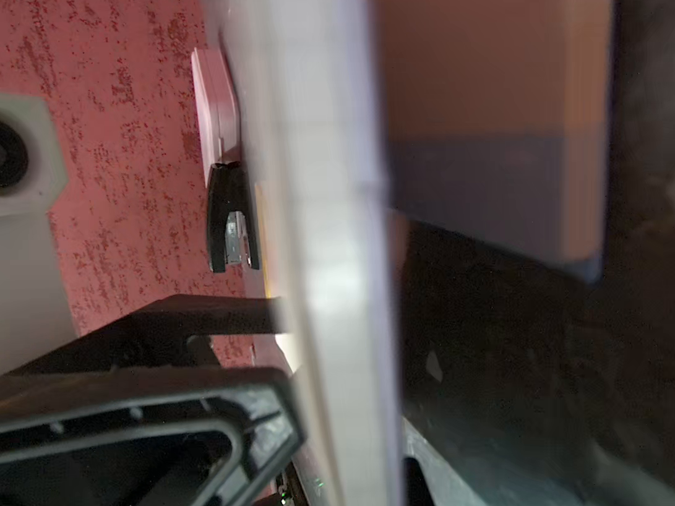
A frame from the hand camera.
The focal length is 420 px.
- larger camera distance the point at <623, 424> or the point at <433, 455>: The point at <433, 455>.
- Euclidean distance the point at <433, 455> to the point at <547, 438>: 2 inches.
- closest to lens, the point at <552, 227> or the point at <73, 28>: The point at <552, 227>.
- depth reading for the point at <155, 63>: 23 inches.
- less depth (the point at <547, 438> vs the point at <202, 448>): The point at <547, 438>.
- straight-line distance the point at <155, 63> to the point at <73, 28>: 4 inches.
